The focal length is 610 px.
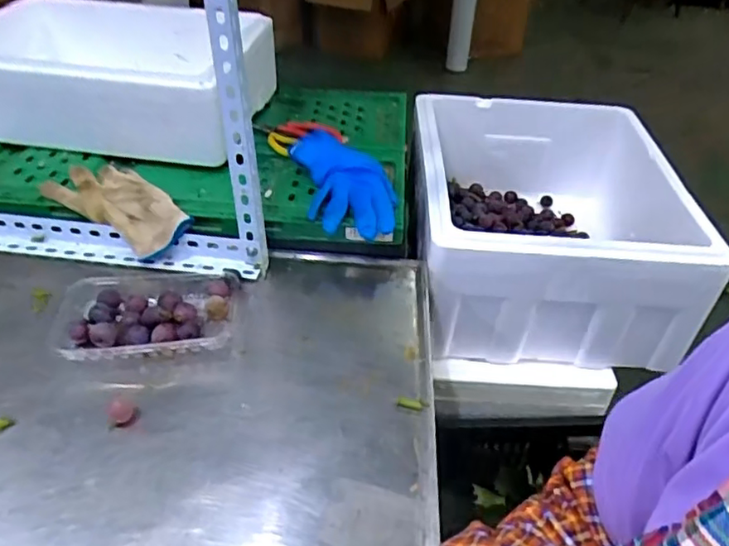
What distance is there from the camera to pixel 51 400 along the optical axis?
1.914 ft

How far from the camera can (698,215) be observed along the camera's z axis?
713 mm

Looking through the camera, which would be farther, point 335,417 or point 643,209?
point 643,209

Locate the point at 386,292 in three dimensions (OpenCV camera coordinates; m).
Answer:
(0.026, 0.023, 0.717)

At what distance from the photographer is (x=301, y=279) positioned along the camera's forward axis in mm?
732

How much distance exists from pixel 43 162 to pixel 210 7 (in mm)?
376

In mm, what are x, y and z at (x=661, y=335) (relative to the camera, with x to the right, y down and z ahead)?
(382, 80, 780)

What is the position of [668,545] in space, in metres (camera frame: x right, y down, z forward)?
(0.101, 0.090, 0.200)

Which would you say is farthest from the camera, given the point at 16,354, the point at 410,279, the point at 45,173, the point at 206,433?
the point at 45,173

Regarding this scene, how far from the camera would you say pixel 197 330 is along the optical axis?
63.4 cm

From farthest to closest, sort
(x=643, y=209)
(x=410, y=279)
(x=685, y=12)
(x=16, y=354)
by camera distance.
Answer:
1. (x=685, y=12)
2. (x=643, y=209)
3. (x=410, y=279)
4. (x=16, y=354)

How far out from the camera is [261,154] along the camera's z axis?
844 mm

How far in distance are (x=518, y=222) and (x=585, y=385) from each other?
29.3 centimetres

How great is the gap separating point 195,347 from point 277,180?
0.283m

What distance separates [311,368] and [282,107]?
0.500 m

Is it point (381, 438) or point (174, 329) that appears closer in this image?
point (381, 438)

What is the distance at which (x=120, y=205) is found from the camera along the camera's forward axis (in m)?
0.735

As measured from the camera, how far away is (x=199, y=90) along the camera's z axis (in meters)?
0.726

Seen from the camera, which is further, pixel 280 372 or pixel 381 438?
pixel 280 372

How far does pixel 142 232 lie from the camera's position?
0.715 meters

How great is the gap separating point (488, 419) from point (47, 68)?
28.88 inches

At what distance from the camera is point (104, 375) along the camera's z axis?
60.2 cm

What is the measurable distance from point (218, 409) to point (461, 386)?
14.43 inches
